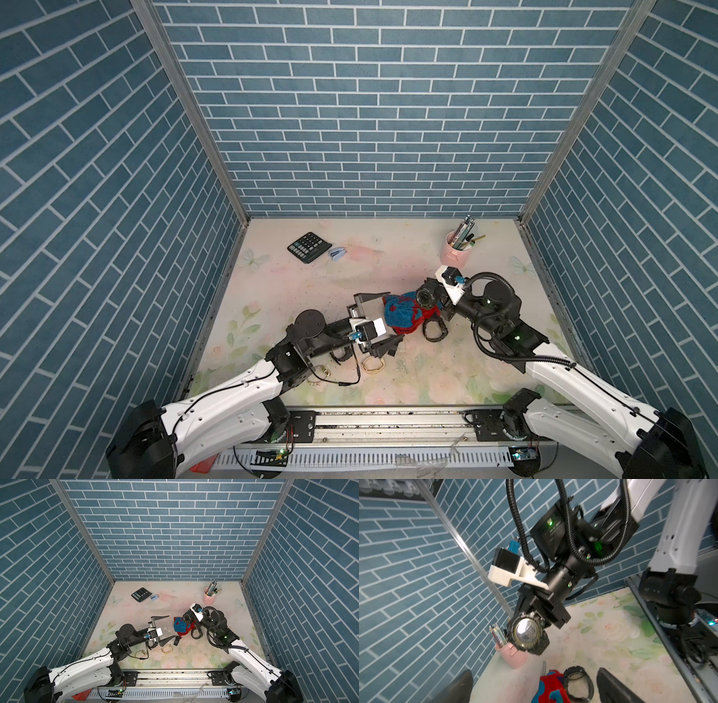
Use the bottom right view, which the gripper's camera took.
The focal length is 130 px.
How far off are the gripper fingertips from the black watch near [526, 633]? approx 9.0 cm
